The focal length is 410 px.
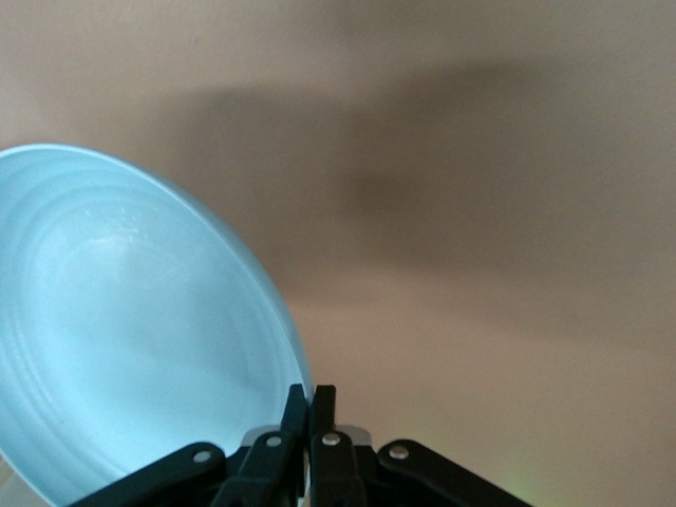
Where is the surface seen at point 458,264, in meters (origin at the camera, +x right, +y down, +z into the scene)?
(0.095, 0.008, 0.327)

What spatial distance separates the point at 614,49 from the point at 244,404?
260 mm

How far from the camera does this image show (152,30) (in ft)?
1.014

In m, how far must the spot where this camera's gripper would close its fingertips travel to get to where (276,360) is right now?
0.025

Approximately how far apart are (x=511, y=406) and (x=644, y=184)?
0.804 ft

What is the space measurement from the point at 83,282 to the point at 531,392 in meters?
0.371

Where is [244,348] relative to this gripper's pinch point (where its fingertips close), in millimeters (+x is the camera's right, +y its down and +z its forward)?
(-31, -19, 15)

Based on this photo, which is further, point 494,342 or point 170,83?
point 494,342

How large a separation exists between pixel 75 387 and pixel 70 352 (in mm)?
20

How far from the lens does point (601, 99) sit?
0.229 meters

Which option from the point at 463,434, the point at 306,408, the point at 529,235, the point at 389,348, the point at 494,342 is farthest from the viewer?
the point at 463,434

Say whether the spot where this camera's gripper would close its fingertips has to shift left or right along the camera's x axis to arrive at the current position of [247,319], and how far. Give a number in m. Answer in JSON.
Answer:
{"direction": "left", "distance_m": 0.029}

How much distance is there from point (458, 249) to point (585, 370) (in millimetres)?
153

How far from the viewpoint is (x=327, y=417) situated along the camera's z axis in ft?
0.435

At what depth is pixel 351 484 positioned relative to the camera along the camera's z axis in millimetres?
90

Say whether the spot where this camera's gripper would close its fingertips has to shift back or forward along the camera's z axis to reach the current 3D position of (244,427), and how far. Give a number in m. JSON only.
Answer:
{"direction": "forward", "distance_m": 0.024}

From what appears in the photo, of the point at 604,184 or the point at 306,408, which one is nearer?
the point at 306,408

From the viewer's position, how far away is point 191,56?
310 millimetres

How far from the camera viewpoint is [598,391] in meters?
0.348

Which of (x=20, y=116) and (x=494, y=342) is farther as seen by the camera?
(x=20, y=116)

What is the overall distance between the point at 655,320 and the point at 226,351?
0.980ft

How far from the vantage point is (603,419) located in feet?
1.196

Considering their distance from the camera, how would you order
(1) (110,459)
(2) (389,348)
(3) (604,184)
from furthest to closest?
(2) (389,348)
(3) (604,184)
(1) (110,459)

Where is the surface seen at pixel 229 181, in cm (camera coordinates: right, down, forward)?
(-10.0, -6.7, 36.7)

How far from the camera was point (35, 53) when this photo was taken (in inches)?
14.41

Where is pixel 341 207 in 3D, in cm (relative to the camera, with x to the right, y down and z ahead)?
(0.1, -3.9, 33.8)

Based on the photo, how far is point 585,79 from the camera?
0.742 feet
